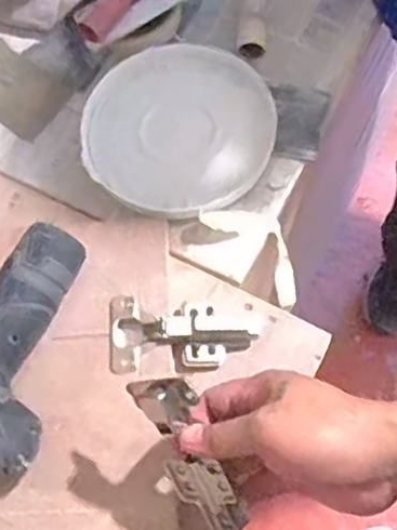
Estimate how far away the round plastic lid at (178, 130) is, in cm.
64.5
